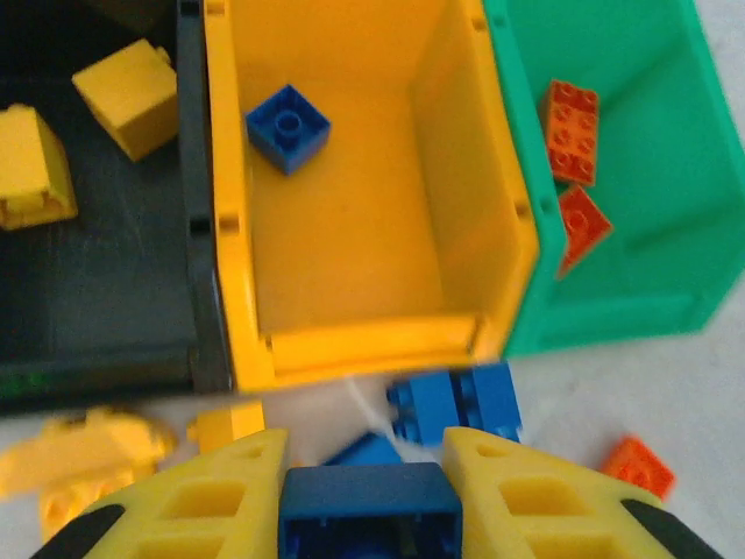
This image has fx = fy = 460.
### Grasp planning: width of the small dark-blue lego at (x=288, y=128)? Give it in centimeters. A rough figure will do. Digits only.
3

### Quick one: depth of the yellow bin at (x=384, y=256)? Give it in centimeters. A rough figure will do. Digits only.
25

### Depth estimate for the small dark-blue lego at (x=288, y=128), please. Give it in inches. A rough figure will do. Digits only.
9

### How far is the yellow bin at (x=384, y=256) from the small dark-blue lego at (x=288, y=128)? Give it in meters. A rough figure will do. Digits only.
0.08

